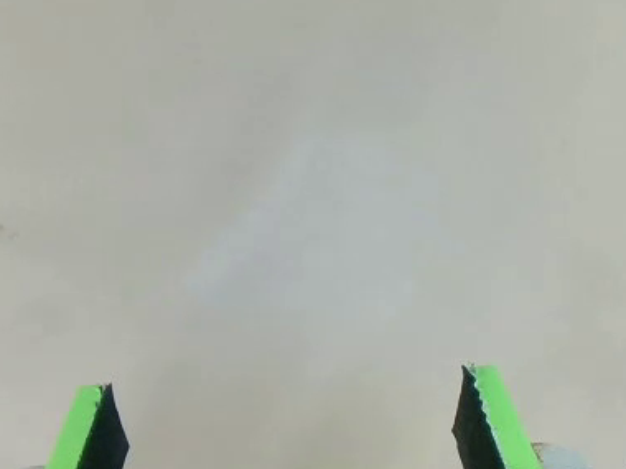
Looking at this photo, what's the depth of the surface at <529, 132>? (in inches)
approximately 14.7 inches
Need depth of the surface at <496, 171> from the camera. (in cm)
approximately 36.6 centimetres
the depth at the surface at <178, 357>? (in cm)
approximately 33.5 centimetres
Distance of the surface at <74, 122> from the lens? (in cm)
approximately 35.0 centimetres
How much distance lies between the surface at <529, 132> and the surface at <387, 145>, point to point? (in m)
approximately 0.098 metres
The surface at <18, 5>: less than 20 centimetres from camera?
nope
